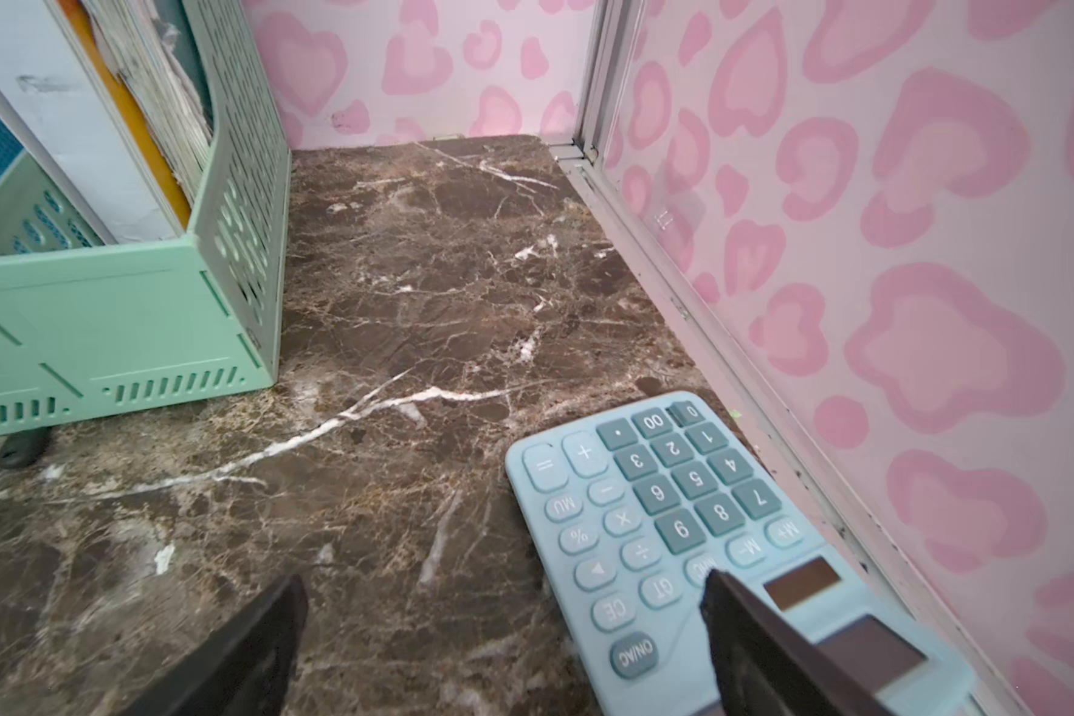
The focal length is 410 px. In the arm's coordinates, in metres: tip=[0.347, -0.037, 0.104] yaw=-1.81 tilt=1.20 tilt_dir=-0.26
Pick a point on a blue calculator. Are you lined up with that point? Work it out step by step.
Blue calculator: pixel (667, 524)
Where the gripper would land if it went straight down: (490, 666)
Offset right in the picture: about 0.075 m
Offset up in the picture: about 0.046 m
Picture right, in the arm's axes = (cos(yaw), sin(yaw)) = (cos(-1.81), sin(-1.81)) = (-0.237, -0.972)
Picture up, in the arm's axes = (-sin(yaw), cos(yaw)) = (0.972, -0.237)
Move = offset right * picture right + offset up * picture up = 0.075 * (-0.237, -0.972) + 0.046 * (0.972, -0.237) = (0.027, -0.084) m
Goal = tip + move = (0.347, -0.037) + (0.027, -0.084) = (0.374, -0.121) m
Length of the move = sqrt(0.027^2 + (-0.084)^2) = 0.088 m
Lined up (within 0.02 m)? 0.088 >= 0.02, so no
